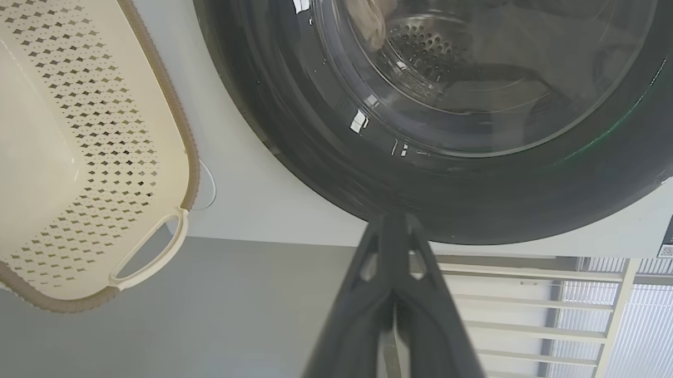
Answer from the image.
The range from the camera to the cream basket located at x=22, y=111 is 46.3 centimeters.
The z-distance from the camera to the spot at pixel x=469, y=136 is 41.0 centimeters.
The spot at pixel x=469, y=136 and the cream basket located at x=22, y=111 sit about 46.8 centimeters from each other.
The distance between the lens and the spot at pixel x=360, y=52 is 41.6 centimeters.
